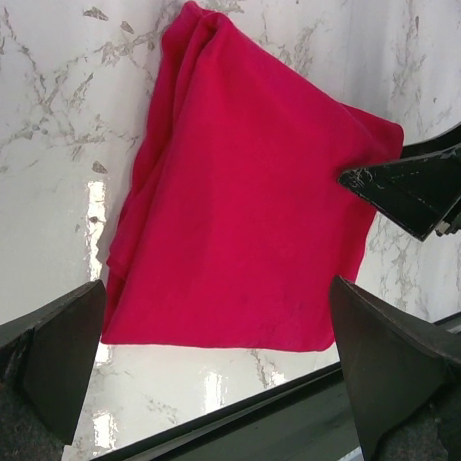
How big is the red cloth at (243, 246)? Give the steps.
Actual size ≈ 21.6 cm
Edges: (219, 346), (288, 68)
Size in the image = √((288 − 219)² + (346 − 68)²) = 286 px
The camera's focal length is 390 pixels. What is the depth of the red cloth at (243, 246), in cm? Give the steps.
Depth = focal length × actual size / size in the image = 390 × 21.6 / 286 = 29.5 cm
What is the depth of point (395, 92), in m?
0.423
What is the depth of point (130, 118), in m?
0.259
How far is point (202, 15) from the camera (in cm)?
24.6
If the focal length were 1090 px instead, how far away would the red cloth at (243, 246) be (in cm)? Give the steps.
Depth = focal length × actual size / size in the image = 1090 × 21.6 / 286 = 82.3 cm
